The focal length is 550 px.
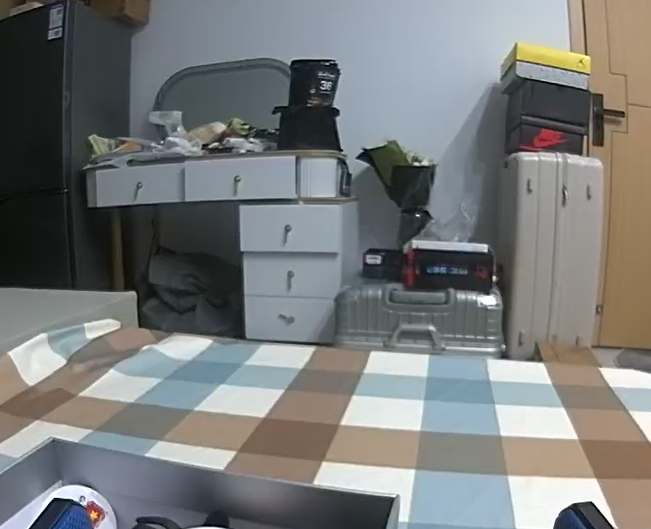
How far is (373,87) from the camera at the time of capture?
2110 mm

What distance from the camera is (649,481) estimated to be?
1.013 ft

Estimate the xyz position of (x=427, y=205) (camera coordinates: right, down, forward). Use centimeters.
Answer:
(40.1, -23.8, 213.6)

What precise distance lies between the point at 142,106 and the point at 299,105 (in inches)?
36.01

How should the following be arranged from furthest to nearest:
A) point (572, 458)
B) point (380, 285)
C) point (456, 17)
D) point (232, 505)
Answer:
point (456, 17)
point (380, 285)
point (572, 458)
point (232, 505)

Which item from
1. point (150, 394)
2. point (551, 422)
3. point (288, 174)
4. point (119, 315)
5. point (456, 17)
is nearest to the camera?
point (551, 422)

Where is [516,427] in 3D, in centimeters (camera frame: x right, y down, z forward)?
(15.6, 12.8, 41.1)

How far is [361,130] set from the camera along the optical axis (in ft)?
7.031

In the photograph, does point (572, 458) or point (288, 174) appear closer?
point (572, 458)

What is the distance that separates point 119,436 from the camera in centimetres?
39.2

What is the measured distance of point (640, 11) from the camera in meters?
1.841

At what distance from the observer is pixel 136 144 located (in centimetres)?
197.4

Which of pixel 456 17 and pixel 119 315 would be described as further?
pixel 456 17

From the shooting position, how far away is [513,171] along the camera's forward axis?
165.0 centimetres

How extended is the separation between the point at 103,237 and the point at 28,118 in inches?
23.08

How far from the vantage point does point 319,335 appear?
181.6 centimetres

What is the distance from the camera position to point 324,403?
0.462m

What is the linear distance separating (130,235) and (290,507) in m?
2.114

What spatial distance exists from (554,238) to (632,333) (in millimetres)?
836

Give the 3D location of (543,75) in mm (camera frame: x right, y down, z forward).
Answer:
(694, -631, 1608)

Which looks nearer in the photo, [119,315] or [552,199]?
[119,315]

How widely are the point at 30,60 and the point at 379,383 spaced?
2035mm

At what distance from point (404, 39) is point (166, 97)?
3.300 feet
